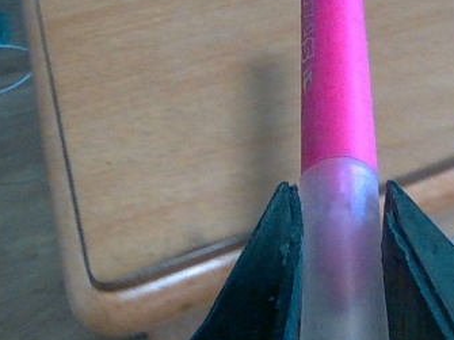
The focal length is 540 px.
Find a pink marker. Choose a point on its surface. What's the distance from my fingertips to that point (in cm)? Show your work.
Where the fingertips would meet: at (333, 198), depth ≈ 10.2 cm
Pink marker: at (343, 324), depth ≈ 8.9 cm
Forward = object depth - fingertip depth = 8.9 - 10.2 = -1.3 cm
Right of the fingertips ≈ 0.1 cm
Down from the fingertips ≈ 1.9 cm
Total distance = sqrt(forward^2 + right^2 + down^2) = sqrt((-1.3)^2 + 0.1^2 + 1.9^2) = 2.3 cm
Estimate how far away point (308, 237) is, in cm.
10.1
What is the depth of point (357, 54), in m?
0.126
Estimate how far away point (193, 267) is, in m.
0.182
